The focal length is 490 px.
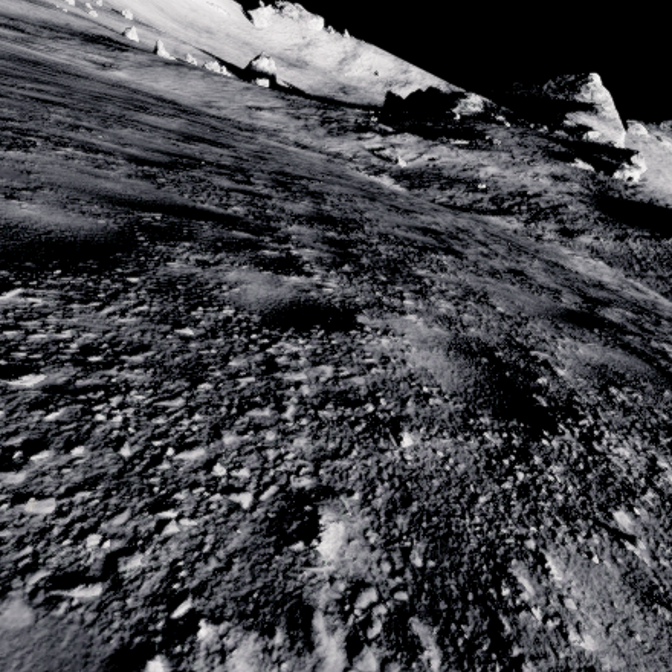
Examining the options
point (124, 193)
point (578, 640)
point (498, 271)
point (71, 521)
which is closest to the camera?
point (71, 521)

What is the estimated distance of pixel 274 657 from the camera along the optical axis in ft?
2.56

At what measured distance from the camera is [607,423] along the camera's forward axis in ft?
7.67

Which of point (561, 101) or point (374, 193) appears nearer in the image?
point (374, 193)

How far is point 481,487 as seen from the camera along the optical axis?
1.46 m

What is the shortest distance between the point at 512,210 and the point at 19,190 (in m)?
24.2

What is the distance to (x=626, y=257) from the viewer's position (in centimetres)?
2083

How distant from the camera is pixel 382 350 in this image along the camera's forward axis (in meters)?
2.31

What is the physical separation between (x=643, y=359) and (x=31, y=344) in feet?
14.6

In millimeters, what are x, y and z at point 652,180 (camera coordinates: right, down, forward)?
(29784, -14548, 45534)

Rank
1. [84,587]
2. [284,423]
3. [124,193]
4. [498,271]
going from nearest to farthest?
[84,587] < [284,423] < [124,193] < [498,271]

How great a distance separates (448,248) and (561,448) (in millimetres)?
5956

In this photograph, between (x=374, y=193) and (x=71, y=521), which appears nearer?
(x=71, y=521)

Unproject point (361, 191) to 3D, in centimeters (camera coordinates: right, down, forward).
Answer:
(61, -342, 1165)

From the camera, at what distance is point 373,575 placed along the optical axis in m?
1.01

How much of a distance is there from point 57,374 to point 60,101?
973cm

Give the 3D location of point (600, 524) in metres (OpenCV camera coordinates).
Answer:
(0.81, 0.58, 1.47)

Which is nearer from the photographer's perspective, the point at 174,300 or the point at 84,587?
the point at 84,587

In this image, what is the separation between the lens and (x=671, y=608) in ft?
3.89

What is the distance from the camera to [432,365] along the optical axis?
233 centimetres

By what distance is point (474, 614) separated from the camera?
0.99m

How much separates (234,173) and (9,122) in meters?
2.94

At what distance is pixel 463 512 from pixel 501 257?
8071 millimetres
